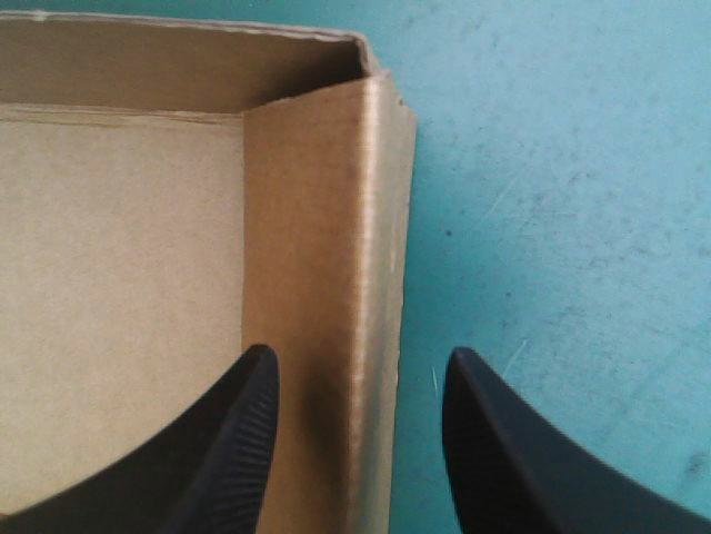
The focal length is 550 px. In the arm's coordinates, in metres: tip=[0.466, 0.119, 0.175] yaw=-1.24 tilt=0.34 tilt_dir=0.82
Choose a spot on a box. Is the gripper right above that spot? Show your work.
Box: pixel (206, 175)
Spot straight below the gripper: (393, 313)
Offset right in the picture: about -0.073 m
Offset up in the picture: about 0.050 m
Picture right, in the arm's axes = (cos(yaw), sin(yaw)) = (cos(-1.24), sin(-1.24)) = (0.325, -0.946)
Picture up, in the arm's axes = (-sin(yaw), cos(yaw)) = (0.946, 0.325)
Move = offset right * picture right + offset up * picture up = -0.073 * (0.325, -0.946) + 0.050 * (0.946, 0.325) = (0.024, 0.085) m
Goal = tip + move = (0.466, 0.119) + (0.024, 0.085) = (0.490, 0.204) m
Length of the move = sqrt(0.024^2 + 0.085^2) = 0.088 m
Lined up (within 0.02 m)? 0.088 >= 0.02, so no
